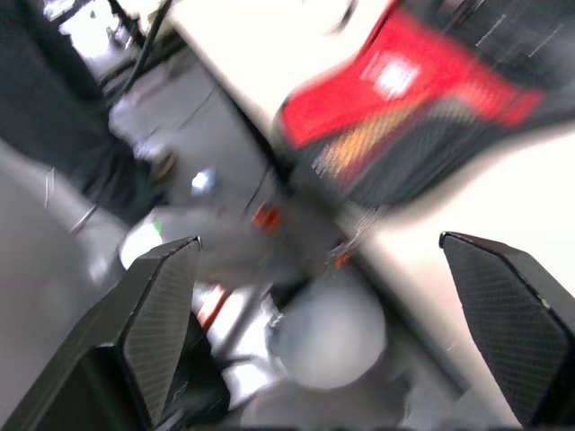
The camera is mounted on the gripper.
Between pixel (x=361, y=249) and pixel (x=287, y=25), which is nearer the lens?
pixel (x=361, y=249)
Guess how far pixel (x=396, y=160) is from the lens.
approx. 22 cm
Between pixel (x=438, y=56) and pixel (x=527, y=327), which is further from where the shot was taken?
pixel (x=438, y=56)
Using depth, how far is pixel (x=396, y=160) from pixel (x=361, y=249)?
approx. 6 cm
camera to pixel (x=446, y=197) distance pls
approx. 21 cm
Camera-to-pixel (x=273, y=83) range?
approx. 29 cm
